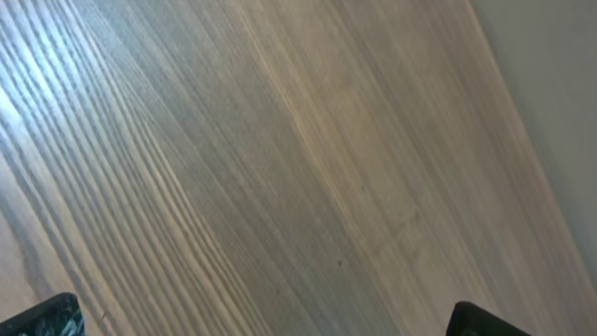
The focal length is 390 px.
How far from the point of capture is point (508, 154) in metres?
0.560

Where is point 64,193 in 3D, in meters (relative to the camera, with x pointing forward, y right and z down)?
(0.252, -0.162, 0.017)

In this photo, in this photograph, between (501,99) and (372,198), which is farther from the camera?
(501,99)

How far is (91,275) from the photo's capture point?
0.254 m

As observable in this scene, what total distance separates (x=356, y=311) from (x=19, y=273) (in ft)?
0.936

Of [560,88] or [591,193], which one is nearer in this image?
[560,88]

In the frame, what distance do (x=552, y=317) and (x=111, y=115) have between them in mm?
626

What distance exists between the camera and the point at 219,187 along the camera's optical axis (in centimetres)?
31.6

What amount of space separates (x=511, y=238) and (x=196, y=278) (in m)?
0.438

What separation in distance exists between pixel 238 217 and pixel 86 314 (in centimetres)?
13.2

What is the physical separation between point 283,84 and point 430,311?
0.963 feet

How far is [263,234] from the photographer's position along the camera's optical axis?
33.1 cm

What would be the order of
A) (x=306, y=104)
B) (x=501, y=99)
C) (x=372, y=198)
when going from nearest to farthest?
(x=306, y=104)
(x=372, y=198)
(x=501, y=99)

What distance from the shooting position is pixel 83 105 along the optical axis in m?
0.268

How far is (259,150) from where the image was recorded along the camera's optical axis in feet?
1.123

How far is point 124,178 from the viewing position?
27.6 cm

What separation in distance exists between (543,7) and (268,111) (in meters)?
0.416

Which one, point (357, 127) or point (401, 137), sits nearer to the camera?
point (357, 127)

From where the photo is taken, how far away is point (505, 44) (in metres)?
0.576

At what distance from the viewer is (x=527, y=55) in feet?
1.852

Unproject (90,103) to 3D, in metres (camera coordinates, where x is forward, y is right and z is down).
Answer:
(0.271, -0.152, -0.047)

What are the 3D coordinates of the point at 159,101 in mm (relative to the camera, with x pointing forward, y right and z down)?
(299, -111, -53)

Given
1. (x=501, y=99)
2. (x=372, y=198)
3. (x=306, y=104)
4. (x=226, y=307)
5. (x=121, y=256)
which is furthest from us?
(x=501, y=99)
